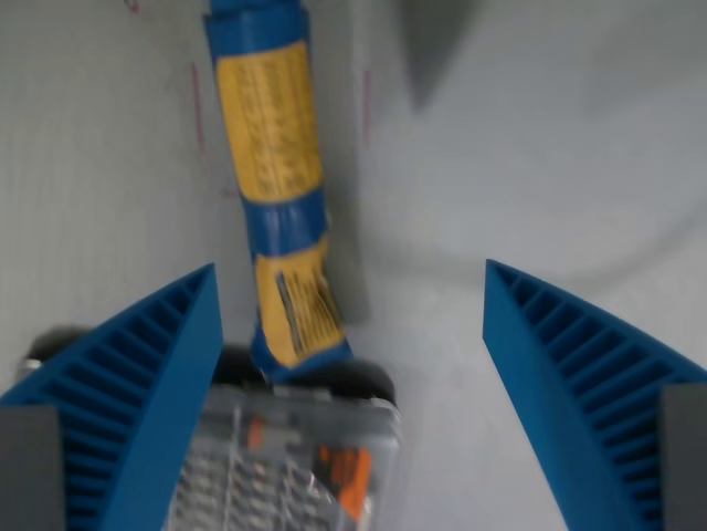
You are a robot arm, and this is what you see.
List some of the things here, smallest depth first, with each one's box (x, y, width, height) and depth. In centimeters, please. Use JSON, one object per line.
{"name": "blue and yellow tube", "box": [205, 0, 147, 382], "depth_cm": 21.6}
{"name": "clear plastic case", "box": [166, 386, 234, 145], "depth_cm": 30.0}

